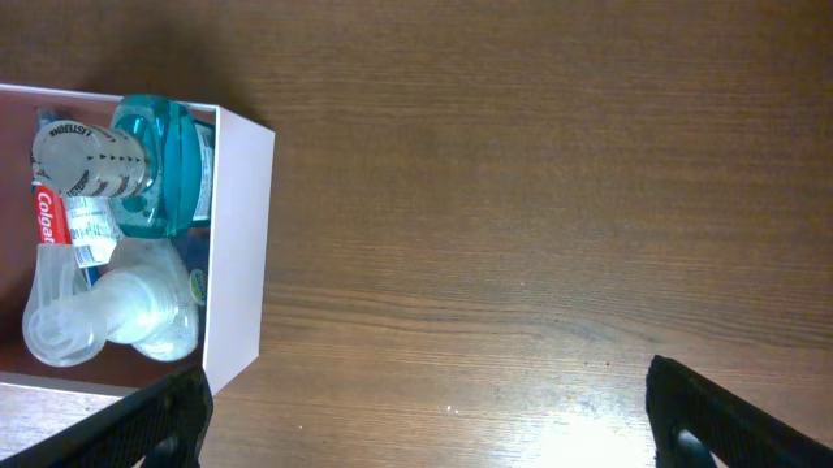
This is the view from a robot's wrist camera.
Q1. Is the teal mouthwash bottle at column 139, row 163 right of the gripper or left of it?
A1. Left.

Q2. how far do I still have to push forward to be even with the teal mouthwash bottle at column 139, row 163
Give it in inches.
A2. Approximately 5.1in.

